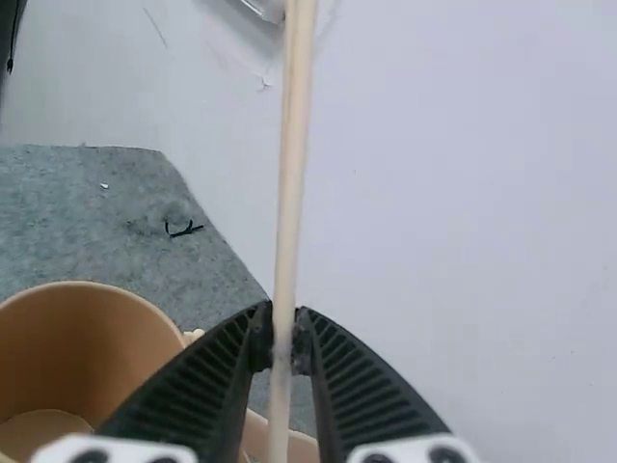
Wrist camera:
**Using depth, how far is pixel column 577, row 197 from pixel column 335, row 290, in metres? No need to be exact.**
0.22 metres

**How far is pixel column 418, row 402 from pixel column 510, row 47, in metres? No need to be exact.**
0.30 metres

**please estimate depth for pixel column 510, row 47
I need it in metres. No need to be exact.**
0.31 metres

